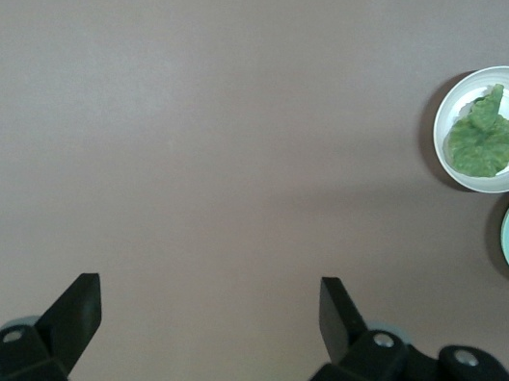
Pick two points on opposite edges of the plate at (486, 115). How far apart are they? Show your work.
True size ≈ 19.5 cm
Opposite edges: (486, 68), (486, 191)
Apparent size = 191 - 68 = 123 px
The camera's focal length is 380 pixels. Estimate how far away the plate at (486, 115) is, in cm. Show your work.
Depth = focal length · true size / apparent size = 380 · 19.5 / 123 = 60.2 cm
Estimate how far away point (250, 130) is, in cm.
61.3
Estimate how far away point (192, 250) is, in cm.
63.9
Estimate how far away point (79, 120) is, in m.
0.62
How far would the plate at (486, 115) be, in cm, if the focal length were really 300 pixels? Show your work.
Depth = focal length · true size / apparent size = 300 · 19.5 / 123 = 47.6 cm
